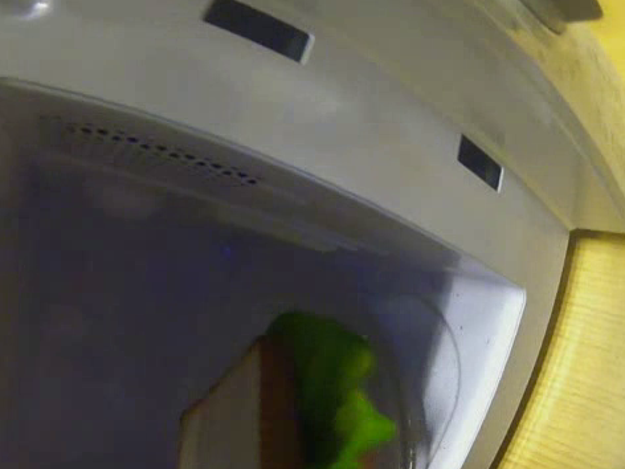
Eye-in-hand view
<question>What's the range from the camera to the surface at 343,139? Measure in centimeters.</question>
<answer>9.1</answer>
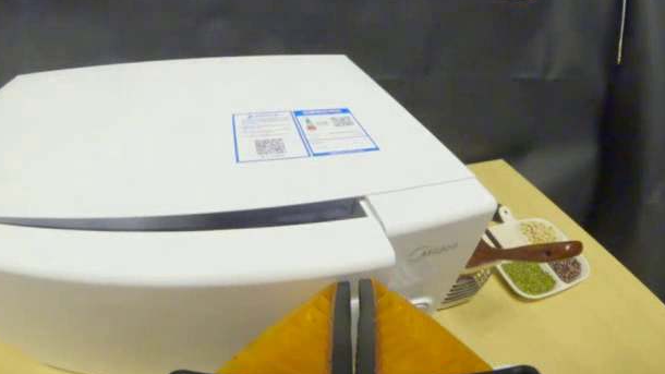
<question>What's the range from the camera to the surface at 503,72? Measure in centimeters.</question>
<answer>60.5</answer>
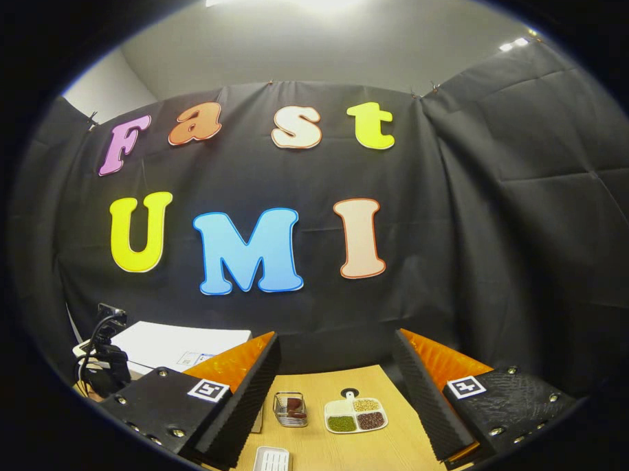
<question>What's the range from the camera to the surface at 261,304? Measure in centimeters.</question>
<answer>65.7</answer>
